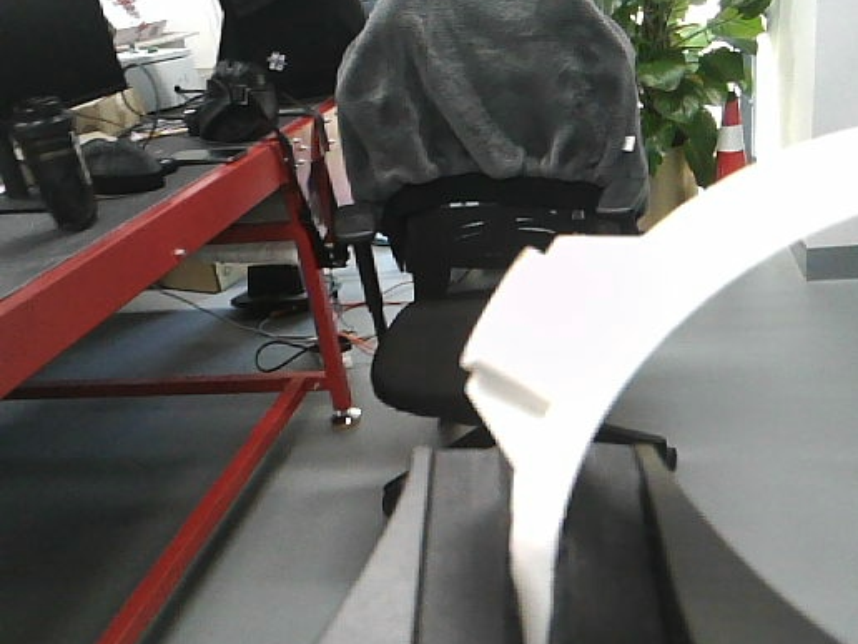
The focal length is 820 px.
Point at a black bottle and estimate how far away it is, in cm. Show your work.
Pixel: (42, 128)
Opposite edges: (35, 99), (72, 230)
Size in pixels = √((72 − 35)² + (230 − 99)²) = 136 px
Real size ≈ 21.1 cm
Distance = focal length × real size / size in pixels = 820 × 21.1 / 136 = 127.2 cm
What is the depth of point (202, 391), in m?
2.163
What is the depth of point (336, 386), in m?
2.104
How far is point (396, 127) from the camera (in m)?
1.738
